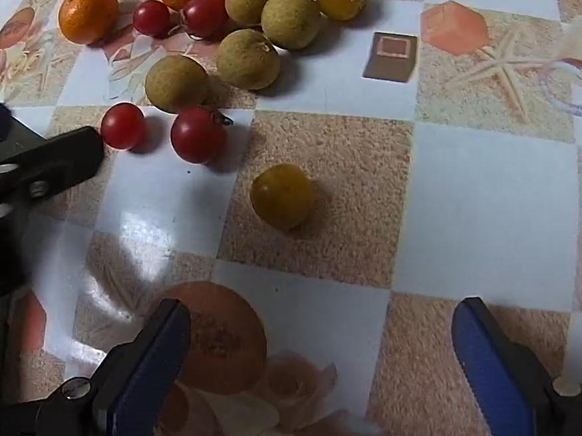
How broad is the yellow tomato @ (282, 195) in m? Approx. 0.021 metres
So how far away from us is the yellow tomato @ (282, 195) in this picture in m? Approx. 0.136 metres
